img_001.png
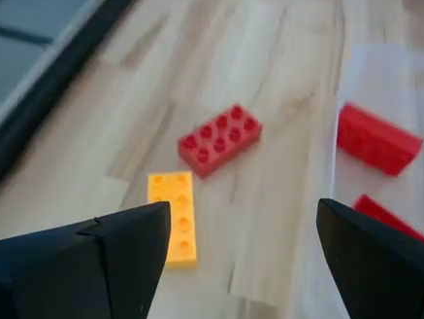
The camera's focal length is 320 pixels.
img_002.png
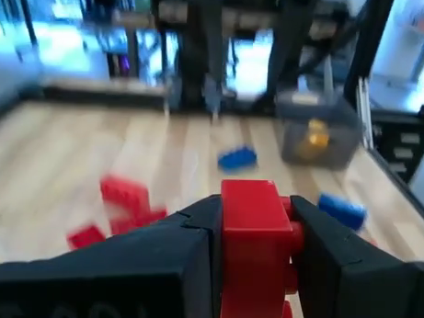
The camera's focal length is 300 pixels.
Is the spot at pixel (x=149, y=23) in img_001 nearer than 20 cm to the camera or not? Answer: no
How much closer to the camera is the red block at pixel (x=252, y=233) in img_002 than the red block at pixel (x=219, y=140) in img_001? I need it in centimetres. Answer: 17.3 cm
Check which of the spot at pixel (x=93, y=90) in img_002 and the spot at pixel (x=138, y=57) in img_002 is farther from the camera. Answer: the spot at pixel (x=138, y=57) in img_002
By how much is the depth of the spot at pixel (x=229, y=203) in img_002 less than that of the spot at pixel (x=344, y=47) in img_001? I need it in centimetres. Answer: 25.2 cm
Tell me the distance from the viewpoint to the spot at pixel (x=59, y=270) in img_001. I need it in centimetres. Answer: 4.8 cm
